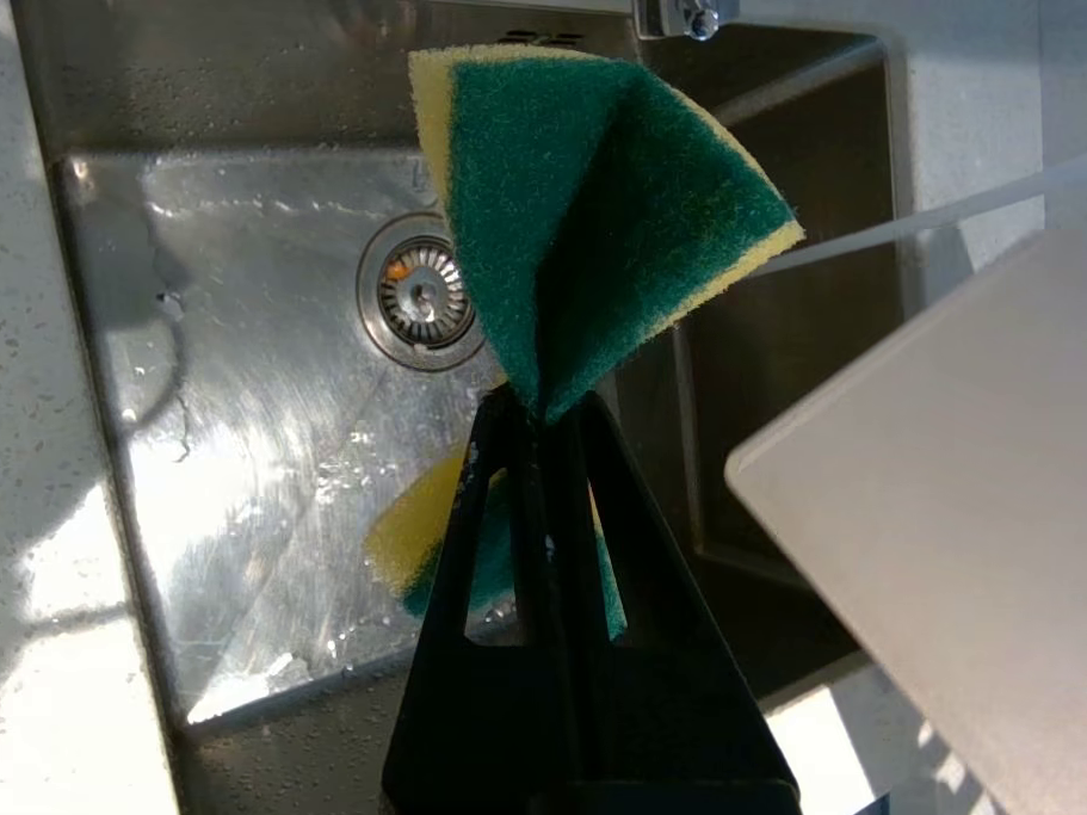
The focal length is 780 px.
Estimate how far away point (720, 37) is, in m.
0.427
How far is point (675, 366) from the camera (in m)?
0.659
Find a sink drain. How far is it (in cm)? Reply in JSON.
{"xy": [415, 308], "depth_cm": 54.9}
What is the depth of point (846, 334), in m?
0.538
